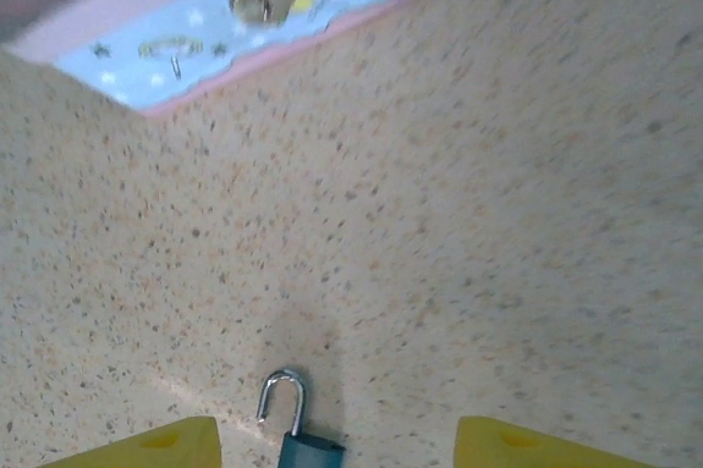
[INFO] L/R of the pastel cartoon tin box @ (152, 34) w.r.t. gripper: left
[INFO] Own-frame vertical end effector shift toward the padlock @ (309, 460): down
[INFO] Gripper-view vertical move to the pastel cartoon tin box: up
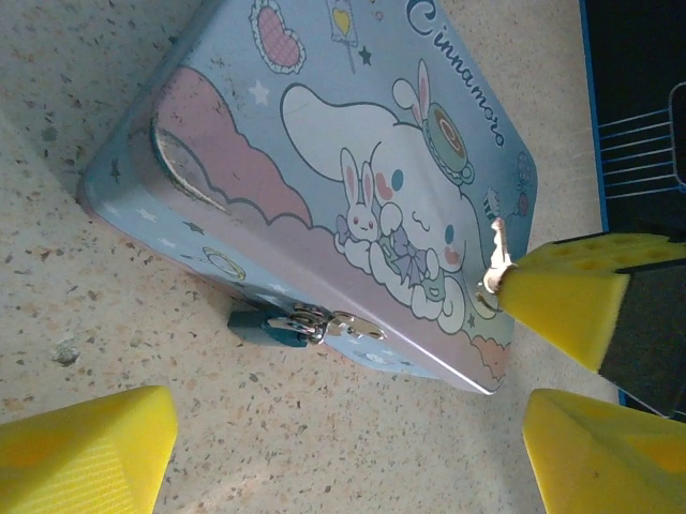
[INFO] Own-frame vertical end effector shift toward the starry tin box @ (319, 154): up
